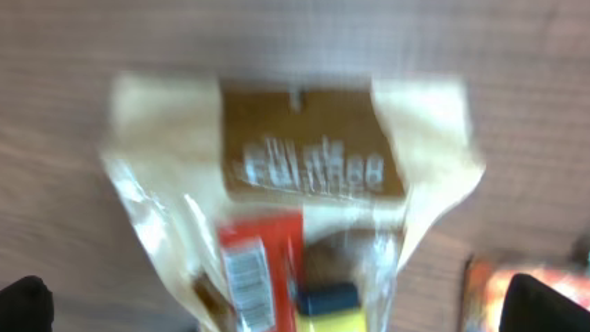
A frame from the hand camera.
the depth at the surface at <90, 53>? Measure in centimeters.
20.2 cm.
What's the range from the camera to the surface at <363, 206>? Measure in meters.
0.175 m.
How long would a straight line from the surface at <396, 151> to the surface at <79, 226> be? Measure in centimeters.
15.1 cm.
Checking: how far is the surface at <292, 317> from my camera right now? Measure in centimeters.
17.0 cm.
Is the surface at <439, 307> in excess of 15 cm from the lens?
Yes.
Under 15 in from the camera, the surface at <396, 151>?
Yes.
